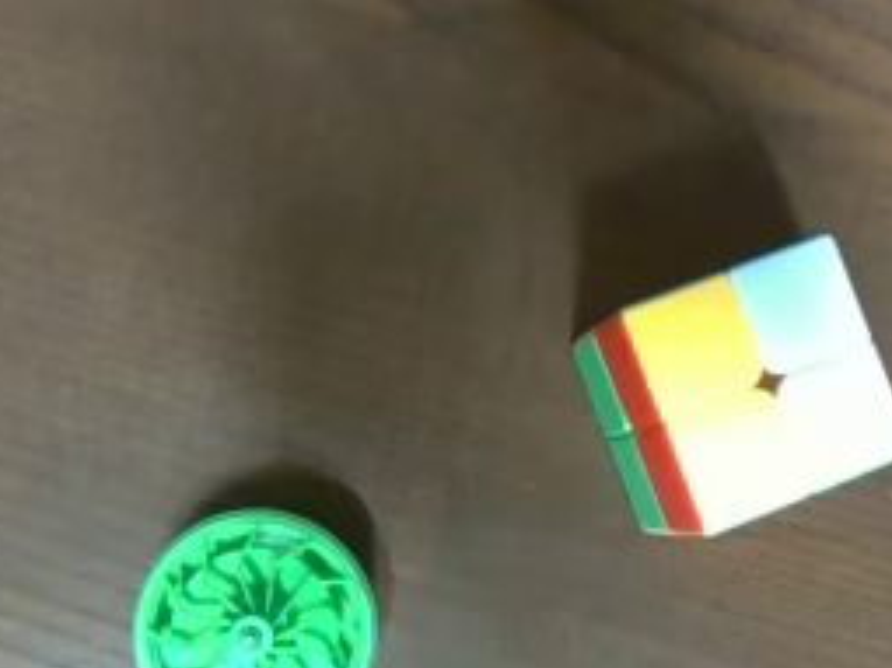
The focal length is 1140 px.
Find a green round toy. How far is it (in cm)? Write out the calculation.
Position in the image: (257, 610)
Edge pixels: (134, 631), (376, 631)
Size in the image = 376 - 134 = 242 px
Actual size: about 5.1 cm
Distance = focal length * actual size / size in the image = 1140 * 5.1 / 242 = 24.0 cm
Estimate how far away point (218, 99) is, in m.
0.271
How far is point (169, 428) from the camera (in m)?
0.267
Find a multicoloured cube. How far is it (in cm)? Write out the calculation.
Position in the image: (732, 372)
Edge pixels: (698, 284), (784, 506)
Size in the image = sqrt((784 - 698)^2 + (506 - 284)^2) = 238 px
Actual size: about 4.8 cm
Distance = focal length * actual size / size in the image = 1140 * 4.8 / 238 = 23.0 cm
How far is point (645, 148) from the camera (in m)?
0.284
